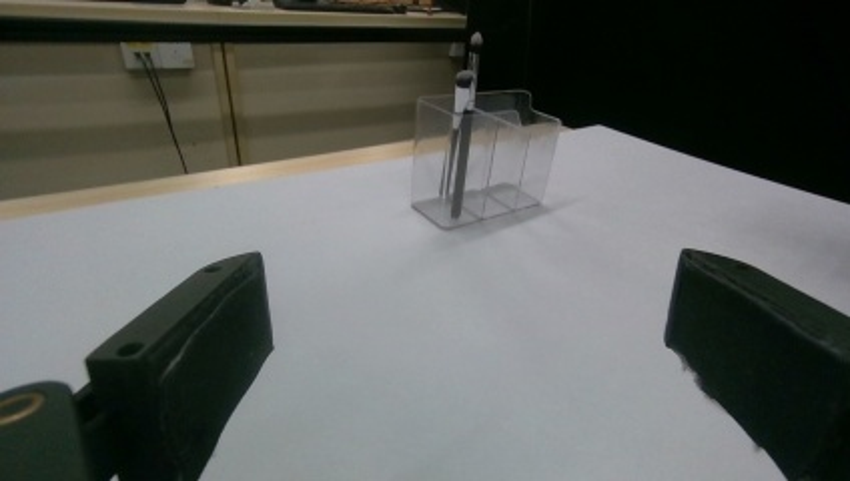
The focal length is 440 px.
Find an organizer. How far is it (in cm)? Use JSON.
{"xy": [512, 133], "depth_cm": 36.4}
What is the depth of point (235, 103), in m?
1.388
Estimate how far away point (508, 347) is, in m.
0.261
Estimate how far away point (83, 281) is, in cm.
28.4
